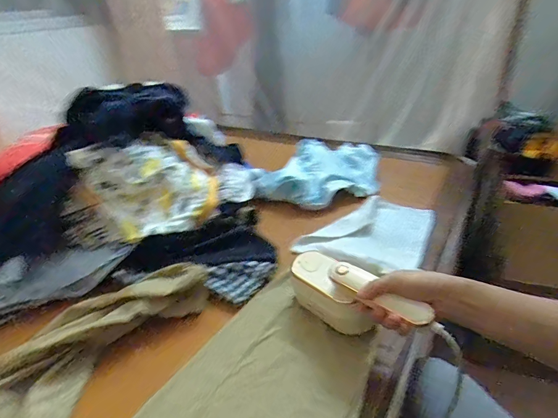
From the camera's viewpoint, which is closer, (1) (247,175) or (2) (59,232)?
(2) (59,232)

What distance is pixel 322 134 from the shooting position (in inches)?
74.65

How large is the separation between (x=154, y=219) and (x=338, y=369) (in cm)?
41.4

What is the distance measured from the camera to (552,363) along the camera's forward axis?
0.389m

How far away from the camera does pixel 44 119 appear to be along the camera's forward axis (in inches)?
53.99

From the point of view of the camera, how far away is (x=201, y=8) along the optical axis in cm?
151.2

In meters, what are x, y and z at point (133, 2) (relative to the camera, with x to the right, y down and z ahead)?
(-0.633, -0.901, 1.515)

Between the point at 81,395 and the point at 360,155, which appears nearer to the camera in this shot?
the point at 81,395

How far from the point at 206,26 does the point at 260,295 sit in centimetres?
141.6

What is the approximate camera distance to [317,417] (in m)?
0.416

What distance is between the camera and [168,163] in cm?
67.4

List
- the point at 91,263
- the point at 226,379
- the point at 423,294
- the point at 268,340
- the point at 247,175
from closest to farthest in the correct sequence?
1. the point at 423,294
2. the point at 226,379
3. the point at 268,340
4. the point at 91,263
5. the point at 247,175

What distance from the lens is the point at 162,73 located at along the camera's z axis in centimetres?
180.1

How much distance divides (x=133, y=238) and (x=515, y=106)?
4.153 ft

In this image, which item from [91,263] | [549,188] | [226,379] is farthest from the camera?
[549,188]

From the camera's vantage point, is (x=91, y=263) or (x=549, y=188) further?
(x=549, y=188)

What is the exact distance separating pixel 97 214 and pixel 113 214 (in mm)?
26

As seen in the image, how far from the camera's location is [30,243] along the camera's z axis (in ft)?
2.067

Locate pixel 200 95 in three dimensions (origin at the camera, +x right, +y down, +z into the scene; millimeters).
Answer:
(-420, -610, 1874)

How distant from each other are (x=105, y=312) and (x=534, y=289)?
920mm

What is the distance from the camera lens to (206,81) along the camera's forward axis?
1808mm

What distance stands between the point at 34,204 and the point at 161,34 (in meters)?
1.313

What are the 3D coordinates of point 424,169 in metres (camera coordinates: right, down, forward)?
(0.432, -0.118, 1.035)
